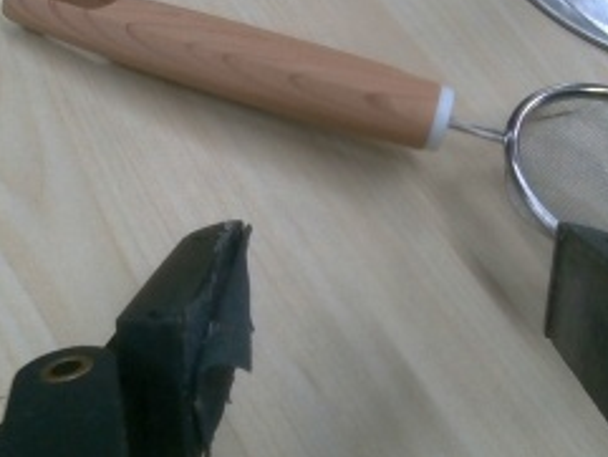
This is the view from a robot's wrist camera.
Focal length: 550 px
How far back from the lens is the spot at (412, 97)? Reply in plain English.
In this image, the depth of the spot at (412, 97) is roughly 13.7 centimetres.
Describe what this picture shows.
A mesh strainer with a wooden handle lies on a pale wood-grain surface, with dark gripper fingers in the foreground and part of a shiny metal object at the top right.
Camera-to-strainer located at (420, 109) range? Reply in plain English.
The distance from the camera to the strainer located at (420, 109) is 13.6 centimetres.
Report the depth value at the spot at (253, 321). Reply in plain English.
From the lens, the spot at (253, 321) is about 13.4 centimetres away.
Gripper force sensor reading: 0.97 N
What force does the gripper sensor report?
0.97 N
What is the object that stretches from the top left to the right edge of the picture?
A strainer with a wooden handle
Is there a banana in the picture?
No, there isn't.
